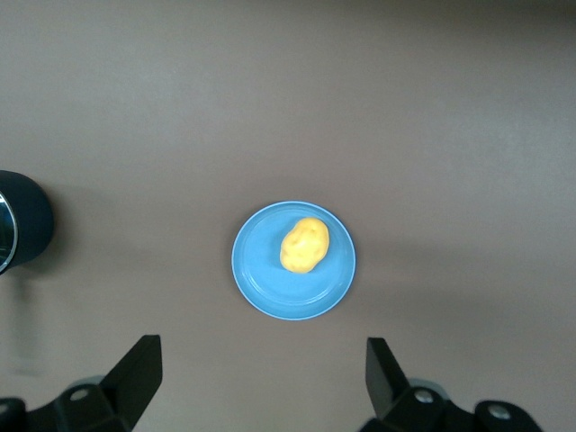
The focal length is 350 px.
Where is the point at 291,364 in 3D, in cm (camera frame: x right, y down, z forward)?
(0.1, 26.0, 61.2)

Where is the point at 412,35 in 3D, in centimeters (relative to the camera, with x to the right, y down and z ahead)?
(18.4, -27.3, 51.8)

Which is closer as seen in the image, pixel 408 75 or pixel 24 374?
pixel 408 75

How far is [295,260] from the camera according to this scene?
1.750 ft

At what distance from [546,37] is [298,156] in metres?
0.407

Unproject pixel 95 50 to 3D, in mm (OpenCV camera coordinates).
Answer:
(-302, -259, 536)

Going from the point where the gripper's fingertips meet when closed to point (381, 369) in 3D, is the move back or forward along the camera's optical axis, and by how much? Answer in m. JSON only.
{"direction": "back", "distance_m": 0.041}

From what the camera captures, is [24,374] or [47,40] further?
[24,374]

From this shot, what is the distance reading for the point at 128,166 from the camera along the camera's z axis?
565 mm

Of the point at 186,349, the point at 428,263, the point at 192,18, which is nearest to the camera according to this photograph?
the point at 192,18

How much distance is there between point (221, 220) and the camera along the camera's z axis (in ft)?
1.886

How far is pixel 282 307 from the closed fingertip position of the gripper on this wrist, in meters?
0.425

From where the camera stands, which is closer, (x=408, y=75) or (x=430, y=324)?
(x=408, y=75)

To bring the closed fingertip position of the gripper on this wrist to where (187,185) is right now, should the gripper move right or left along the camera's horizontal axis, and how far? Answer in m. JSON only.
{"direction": "left", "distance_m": 0.156}

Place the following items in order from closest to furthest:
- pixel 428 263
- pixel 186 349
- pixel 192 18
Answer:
pixel 192 18
pixel 428 263
pixel 186 349

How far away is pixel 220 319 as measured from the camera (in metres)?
0.603

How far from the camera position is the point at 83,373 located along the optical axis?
629 mm

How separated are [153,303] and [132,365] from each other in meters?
0.522

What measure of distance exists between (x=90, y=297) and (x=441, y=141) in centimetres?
64.4

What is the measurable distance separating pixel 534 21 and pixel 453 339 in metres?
0.514

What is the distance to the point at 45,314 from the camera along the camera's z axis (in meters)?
0.613

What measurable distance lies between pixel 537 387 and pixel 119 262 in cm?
76.0

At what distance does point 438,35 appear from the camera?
0.517 m

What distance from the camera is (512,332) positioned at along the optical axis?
590 millimetres

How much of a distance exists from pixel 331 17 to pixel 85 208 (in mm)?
498

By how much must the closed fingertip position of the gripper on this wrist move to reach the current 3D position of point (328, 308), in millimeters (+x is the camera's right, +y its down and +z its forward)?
(74, 88, 403)

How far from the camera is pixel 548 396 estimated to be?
0.607m
